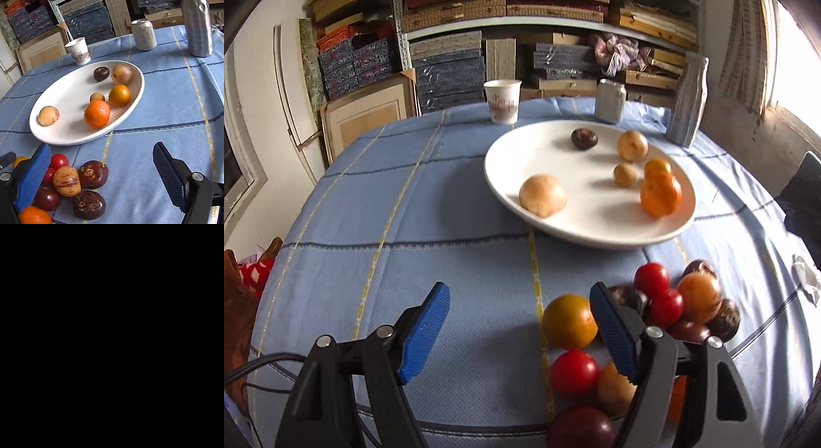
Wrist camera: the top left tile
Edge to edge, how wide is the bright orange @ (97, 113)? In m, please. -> 0.039 m.
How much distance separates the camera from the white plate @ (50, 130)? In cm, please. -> 30.6 cm.
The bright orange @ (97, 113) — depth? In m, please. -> 0.242 m.
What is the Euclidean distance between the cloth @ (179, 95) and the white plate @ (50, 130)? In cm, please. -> 26.0 cm.
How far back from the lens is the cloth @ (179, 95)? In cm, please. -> 26.9 cm.
